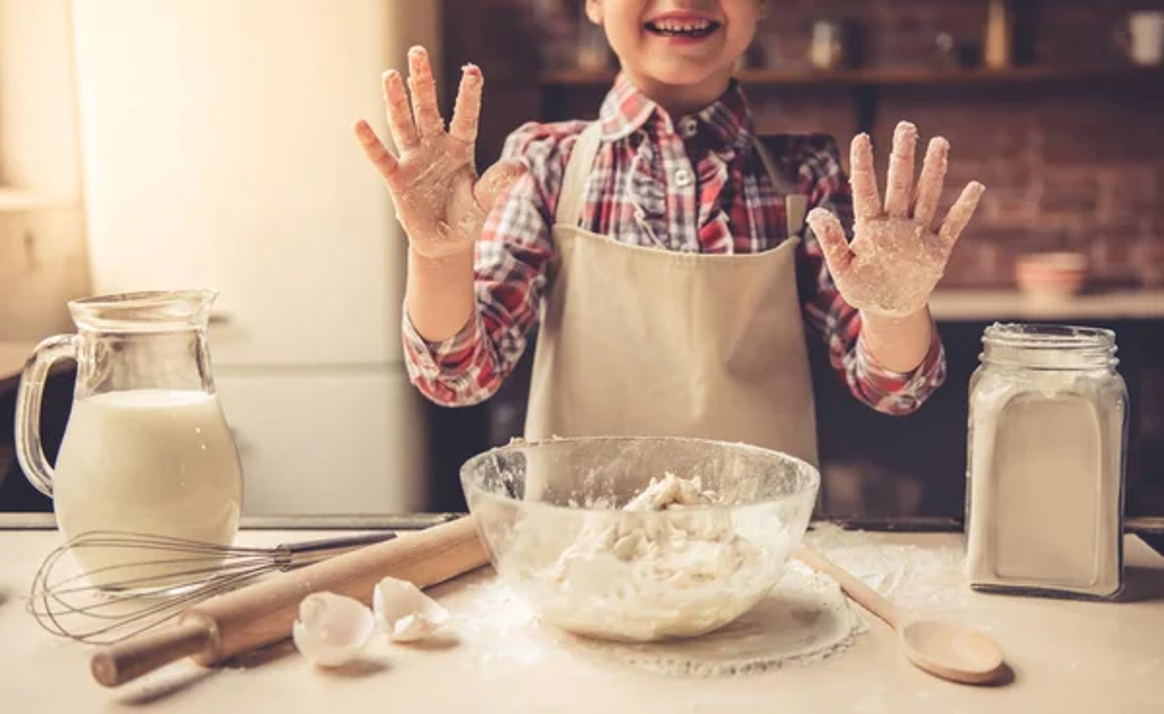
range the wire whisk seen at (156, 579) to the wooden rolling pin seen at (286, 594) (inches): 5
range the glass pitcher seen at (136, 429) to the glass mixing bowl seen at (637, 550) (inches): 14
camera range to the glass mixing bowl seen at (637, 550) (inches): 45
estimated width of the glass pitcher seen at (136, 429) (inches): 6
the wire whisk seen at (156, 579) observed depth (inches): 48
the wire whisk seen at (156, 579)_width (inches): 2
